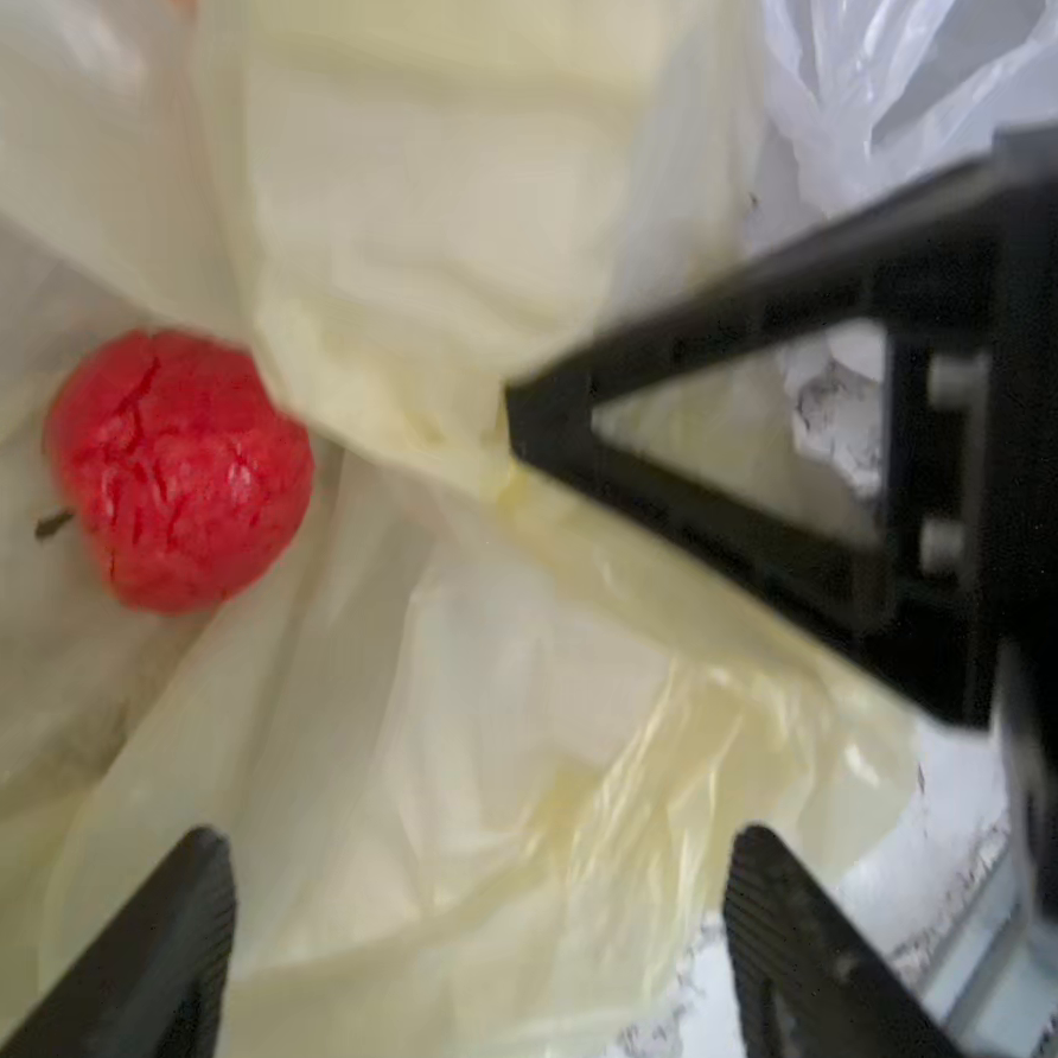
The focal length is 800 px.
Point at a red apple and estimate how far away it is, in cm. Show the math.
Location: (182, 470)
Endpoints: (63, 383), (279, 556)
Span in the image = √((279 - 63)² + (556 - 383)²) = 277 px
True span ≈ 6.6 cm
Distance = focal length · true span / span in the image = 800 · 6.6 / 277 = 19.1 cm
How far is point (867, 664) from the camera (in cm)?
10.9
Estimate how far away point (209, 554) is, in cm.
19.4
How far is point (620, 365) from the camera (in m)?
0.119
